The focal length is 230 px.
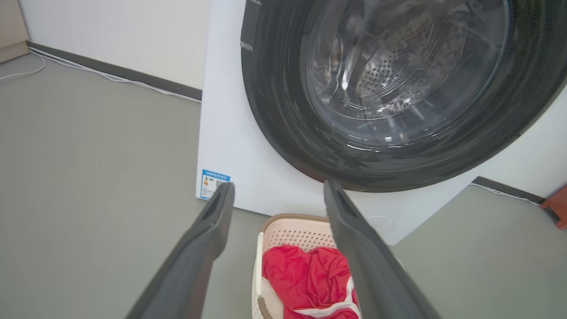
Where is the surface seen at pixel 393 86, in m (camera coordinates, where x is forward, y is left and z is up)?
(0.420, -0.206, 0.138)

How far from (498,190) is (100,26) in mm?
2014

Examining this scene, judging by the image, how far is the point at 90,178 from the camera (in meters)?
0.59

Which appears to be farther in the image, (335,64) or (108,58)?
(108,58)

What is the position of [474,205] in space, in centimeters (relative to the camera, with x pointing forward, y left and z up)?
(99.5, -85.7, -20.7)

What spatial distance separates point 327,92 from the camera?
1.373 ft

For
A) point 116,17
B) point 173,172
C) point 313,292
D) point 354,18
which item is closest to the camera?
point 354,18

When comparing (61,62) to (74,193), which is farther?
(61,62)

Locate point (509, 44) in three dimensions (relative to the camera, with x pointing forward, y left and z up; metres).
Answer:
(0.313, -0.335, 0.169)

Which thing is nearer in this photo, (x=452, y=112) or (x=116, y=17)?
(x=452, y=112)

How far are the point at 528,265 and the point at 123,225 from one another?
1.36 metres

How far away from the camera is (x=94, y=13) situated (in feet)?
2.78

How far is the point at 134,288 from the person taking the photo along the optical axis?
0.44m

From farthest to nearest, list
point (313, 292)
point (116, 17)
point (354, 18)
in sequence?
point (116, 17)
point (313, 292)
point (354, 18)

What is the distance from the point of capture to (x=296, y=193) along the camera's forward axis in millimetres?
564

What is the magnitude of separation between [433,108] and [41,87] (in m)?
1.24

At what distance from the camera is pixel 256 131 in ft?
1.49

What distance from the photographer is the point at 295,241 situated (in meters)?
0.56

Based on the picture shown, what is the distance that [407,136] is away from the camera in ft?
1.45

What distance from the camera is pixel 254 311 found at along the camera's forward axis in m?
0.42

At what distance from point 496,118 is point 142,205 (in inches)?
30.46

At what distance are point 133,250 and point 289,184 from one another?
378 millimetres

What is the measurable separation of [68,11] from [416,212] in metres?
1.43
